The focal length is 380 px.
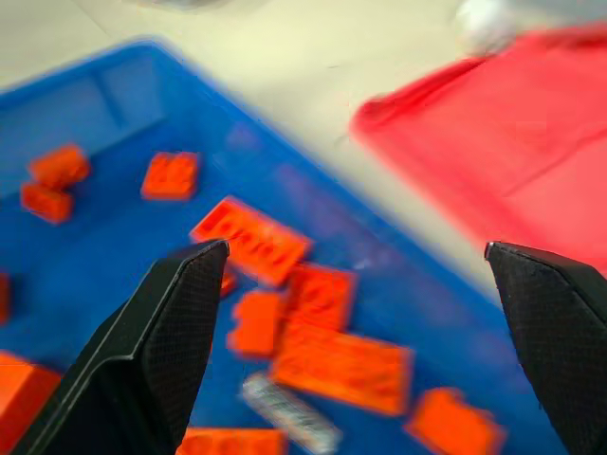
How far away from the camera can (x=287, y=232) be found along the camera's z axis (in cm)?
23.1

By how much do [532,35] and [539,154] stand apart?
18.5 centimetres

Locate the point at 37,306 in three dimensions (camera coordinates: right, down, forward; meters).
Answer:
(-0.144, 0.044, 0.203)

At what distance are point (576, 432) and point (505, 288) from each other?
0.034m

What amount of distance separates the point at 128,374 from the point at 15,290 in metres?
0.202

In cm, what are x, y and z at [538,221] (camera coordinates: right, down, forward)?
(16.1, -0.4, 25.0)

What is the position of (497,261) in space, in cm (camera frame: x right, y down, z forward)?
(5.2, 0.9, 9.6)

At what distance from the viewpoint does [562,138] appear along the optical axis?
0.282 metres

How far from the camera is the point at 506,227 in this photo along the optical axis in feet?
0.814

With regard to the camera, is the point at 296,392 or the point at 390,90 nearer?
the point at 296,392

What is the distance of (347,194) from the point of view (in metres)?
0.184

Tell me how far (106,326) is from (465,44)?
0.438m

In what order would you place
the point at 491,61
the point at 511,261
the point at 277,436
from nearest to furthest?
the point at 511,261, the point at 277,436, the point at 491,61

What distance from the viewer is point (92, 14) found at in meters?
0.422

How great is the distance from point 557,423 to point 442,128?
0.866 feet

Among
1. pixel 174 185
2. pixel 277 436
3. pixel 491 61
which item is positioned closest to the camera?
pixel 277 436

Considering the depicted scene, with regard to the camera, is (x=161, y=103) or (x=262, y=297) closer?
(x=262, y=297)

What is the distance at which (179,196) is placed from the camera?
25.2 centimetres

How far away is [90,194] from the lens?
9.97 inches

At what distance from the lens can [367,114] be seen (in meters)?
0.311

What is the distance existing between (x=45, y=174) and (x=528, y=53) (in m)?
0.442

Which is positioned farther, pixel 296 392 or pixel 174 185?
pixel 174 185

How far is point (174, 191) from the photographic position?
0.251 metres
